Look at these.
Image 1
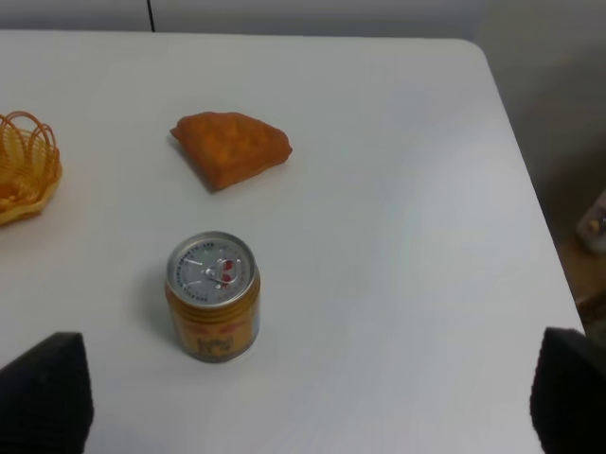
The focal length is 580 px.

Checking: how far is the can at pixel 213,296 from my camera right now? 37.3cm
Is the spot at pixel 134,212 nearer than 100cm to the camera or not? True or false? true
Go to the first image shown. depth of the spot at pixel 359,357 44.6cm
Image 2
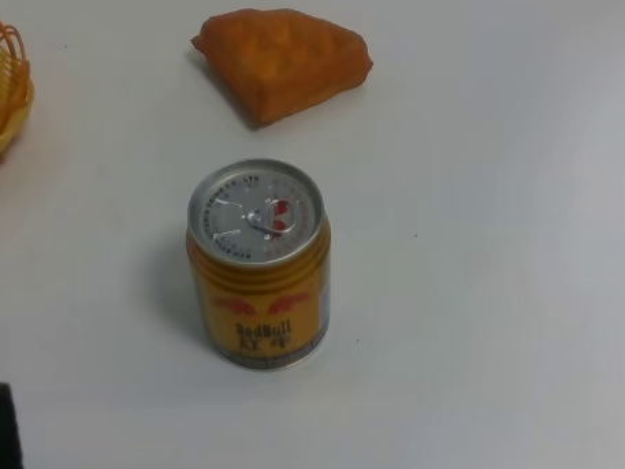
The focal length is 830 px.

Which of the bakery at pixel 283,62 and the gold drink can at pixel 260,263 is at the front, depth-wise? the gold drink can
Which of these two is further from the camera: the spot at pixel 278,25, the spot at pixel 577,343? the spot at pixel 278,25
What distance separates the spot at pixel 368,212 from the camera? 47.4cm
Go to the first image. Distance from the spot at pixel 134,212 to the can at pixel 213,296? 17.9cm
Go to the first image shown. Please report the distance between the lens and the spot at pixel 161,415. 40.8cm
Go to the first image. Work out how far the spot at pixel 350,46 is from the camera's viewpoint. 69.5cm
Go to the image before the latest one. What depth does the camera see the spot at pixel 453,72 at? 68.0cm
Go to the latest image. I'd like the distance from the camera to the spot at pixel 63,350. 41.7cm
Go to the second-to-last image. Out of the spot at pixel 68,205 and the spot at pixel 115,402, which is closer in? the spot at pixel 115,402
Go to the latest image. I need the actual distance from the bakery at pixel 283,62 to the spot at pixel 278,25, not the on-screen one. 3.3cm
